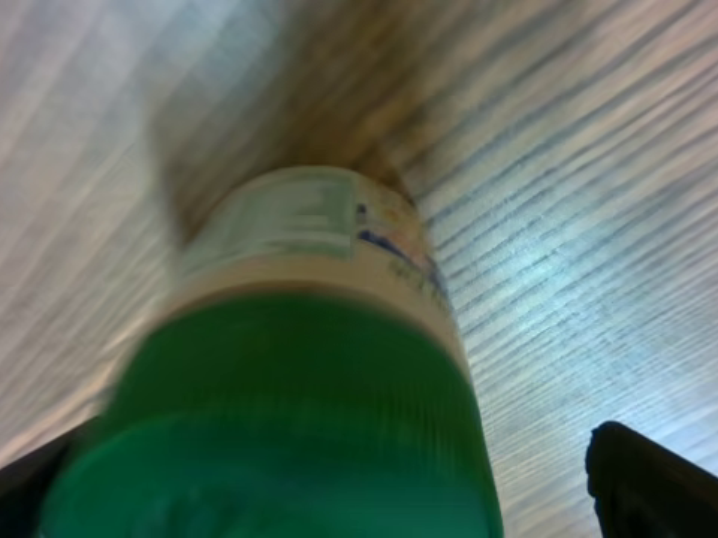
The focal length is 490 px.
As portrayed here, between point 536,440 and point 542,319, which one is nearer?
point 542,319

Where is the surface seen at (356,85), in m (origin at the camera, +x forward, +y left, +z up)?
(0.114, 0.000, 0.043)

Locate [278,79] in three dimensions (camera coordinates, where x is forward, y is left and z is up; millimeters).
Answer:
(113, 19, 44)

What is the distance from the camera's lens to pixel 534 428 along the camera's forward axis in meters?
0.176

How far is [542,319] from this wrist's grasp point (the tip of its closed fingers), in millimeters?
81

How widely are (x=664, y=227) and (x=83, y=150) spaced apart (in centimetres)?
15.7

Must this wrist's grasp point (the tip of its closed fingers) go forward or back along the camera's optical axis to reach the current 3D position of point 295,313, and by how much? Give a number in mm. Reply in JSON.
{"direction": "back", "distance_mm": 21}

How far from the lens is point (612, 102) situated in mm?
117

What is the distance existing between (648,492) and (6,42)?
15.5 cm

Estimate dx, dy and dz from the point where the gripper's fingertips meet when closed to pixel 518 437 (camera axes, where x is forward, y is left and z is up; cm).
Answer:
(8.4, -5.7, -2.8)

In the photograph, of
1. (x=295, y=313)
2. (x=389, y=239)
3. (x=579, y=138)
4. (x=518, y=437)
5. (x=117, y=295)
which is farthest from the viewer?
(x=518, y=437)

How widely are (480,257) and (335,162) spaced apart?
0.050 m

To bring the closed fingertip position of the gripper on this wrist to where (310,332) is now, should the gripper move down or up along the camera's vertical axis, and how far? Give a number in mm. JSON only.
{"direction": "up", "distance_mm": 25}

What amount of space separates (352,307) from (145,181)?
0.257 feet

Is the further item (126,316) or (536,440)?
(536,440)

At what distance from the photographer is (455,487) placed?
63 millimetres

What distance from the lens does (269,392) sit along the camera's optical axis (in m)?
0.062

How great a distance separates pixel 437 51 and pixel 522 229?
0.053 metres

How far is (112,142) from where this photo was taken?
4.75 inches

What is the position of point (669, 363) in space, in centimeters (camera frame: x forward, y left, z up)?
(16.1, -10.5, -3.2)

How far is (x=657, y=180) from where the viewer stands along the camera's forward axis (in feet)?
0.417

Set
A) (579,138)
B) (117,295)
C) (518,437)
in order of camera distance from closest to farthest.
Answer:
1. (579,138)
2. (117,295)
3. (518,437)

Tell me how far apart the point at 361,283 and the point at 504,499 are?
0.159 m

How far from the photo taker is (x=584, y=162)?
12.5cm

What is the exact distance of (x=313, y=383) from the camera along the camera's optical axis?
0.063 metres

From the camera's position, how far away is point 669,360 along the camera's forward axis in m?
0.160

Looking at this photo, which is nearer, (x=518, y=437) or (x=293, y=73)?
(x=293, y=73)
